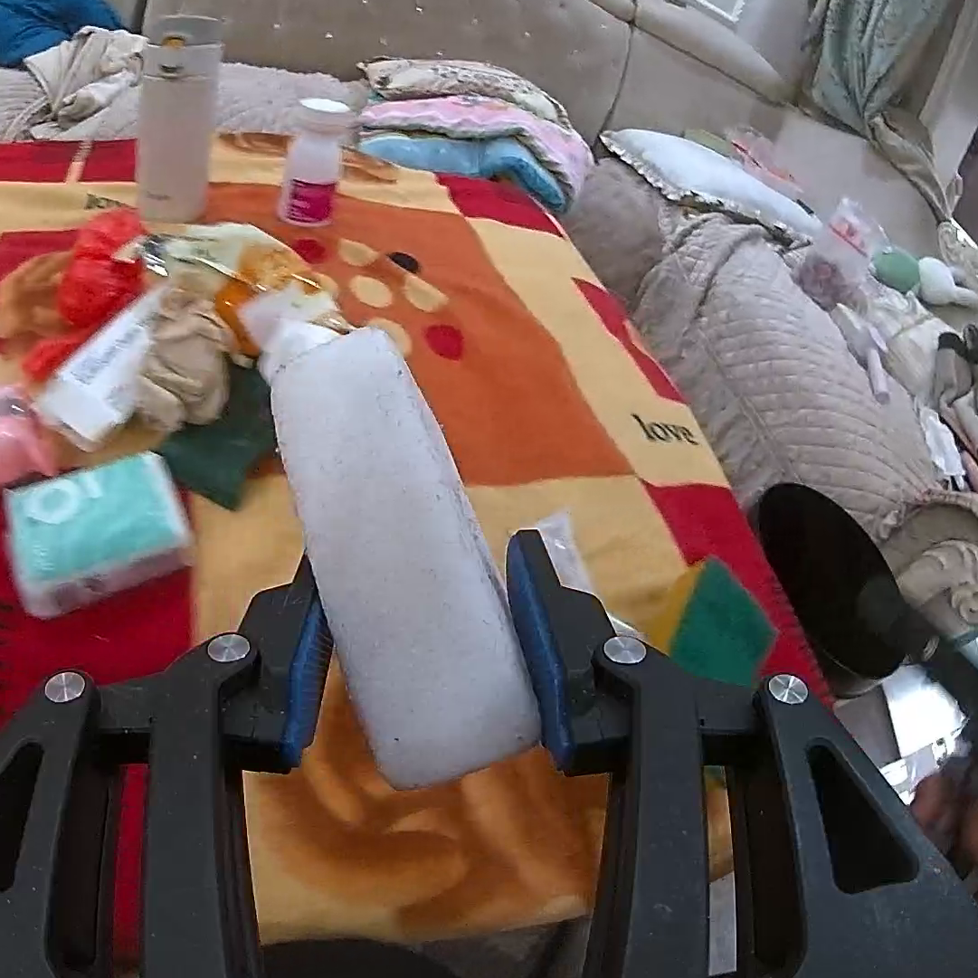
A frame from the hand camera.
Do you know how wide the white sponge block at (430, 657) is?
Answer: 3.0 centimeters.
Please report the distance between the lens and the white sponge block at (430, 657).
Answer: 8.4 centimeters.
